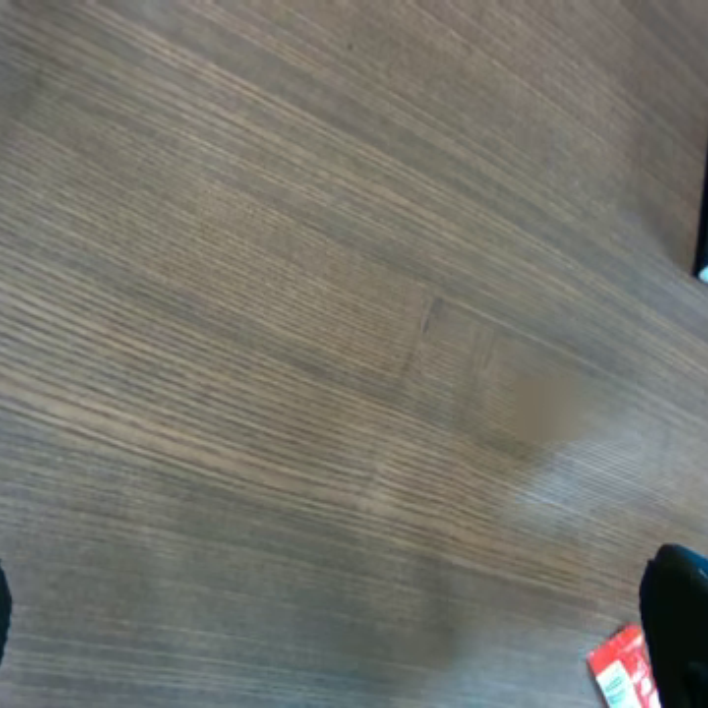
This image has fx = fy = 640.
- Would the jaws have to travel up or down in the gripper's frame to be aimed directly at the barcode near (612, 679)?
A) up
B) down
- B)
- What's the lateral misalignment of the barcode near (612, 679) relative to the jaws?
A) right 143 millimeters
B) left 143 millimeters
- A)
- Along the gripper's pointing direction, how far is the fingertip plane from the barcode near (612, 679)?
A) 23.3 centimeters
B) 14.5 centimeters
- B)
